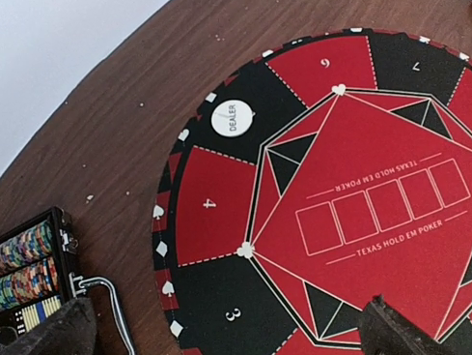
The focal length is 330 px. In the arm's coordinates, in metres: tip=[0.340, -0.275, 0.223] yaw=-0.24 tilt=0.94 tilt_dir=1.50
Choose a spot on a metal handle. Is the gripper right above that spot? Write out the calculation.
Metal handle: pixel (82, 283)
Going straight down, the gripper lands at: (282, 316)
Gap right in the image ~ -0.202 m
Gap up in the image ~ 0.027 m
Image right, in the arm's axes = (cos(yaw), sin(yaw)) = (cos(-0.24), sin(-0.24)) = (0.971, -0.238)
Image up, in the arm's axes = (-sin(yaw), cos(yaw)) = (0.238, 0.971)
Move = gap right * image right + gap up * image up = -0.202 * (0.971, -0.238) + 0.027 * (0.238, 0.971) = (-0.190, 0.074) m
Target = tip + move = (0.340, -0.275) + (-0.190, 0.074) = (0.150, -0.201) m
Length of the move = sqrt((-0.190)**2 + 0.074**2) = 0.204 m
Lined up (within 0.02 m)? 0.204 >= 0.02, so no
